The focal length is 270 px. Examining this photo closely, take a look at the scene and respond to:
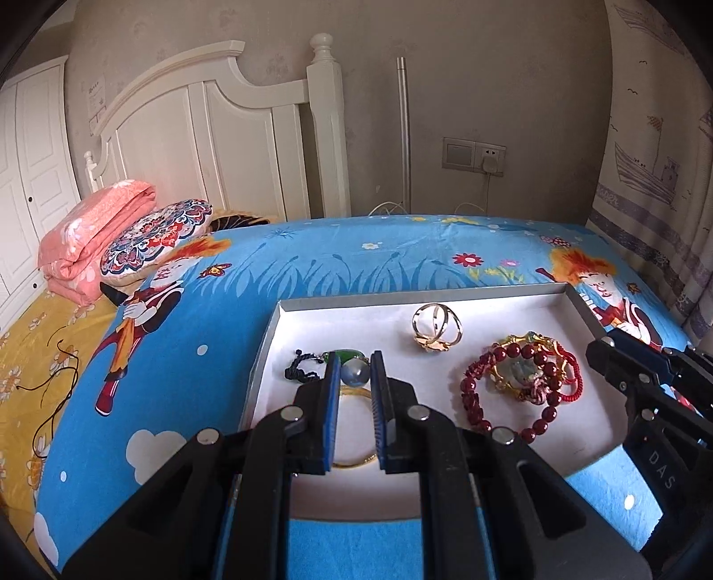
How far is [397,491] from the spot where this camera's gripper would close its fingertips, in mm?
88

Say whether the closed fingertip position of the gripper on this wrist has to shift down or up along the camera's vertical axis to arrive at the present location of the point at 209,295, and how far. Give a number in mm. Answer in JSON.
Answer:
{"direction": "up", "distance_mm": 33}

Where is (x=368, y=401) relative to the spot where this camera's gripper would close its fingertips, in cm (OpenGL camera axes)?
(0.9, -4.2, -5.5)

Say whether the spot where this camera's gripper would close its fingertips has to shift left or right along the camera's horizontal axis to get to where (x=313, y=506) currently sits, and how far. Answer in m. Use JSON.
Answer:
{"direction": "left", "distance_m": 0.025}

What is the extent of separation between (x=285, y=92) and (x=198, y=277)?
0.58 meters

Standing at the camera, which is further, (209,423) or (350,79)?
(350,79)

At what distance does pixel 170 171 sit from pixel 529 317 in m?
1.17

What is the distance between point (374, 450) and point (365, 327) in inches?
4.20

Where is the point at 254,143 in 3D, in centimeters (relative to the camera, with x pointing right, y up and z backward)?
(-30.5, 45.1, -69.9)

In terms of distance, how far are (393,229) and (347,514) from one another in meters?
0.36

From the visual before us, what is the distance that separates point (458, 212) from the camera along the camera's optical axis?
73.5 cm

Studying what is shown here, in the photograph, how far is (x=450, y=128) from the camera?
0.60 meters

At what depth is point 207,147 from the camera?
732mm

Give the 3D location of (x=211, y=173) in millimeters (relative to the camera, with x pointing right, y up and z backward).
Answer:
(-497, 413, -789)

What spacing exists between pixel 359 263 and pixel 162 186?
1.03 metres

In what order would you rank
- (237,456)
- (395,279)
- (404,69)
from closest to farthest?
(237,456), (395,279), (404,69)

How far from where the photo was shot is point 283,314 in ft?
0.77

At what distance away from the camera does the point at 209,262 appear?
353 mm

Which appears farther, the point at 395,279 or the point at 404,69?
the point at 404,69

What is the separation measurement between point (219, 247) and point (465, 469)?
42.3cm

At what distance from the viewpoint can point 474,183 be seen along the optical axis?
67.2 centimetres

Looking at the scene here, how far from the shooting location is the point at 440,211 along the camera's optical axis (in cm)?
74.8

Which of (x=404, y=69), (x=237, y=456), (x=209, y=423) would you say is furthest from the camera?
(x=404, y=69)

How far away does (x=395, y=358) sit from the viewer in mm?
213

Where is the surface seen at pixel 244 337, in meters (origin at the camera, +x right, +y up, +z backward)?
(-0.106, -0.042, -0.247)

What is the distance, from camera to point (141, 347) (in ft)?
0.78

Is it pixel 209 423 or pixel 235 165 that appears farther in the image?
pixel 235 165
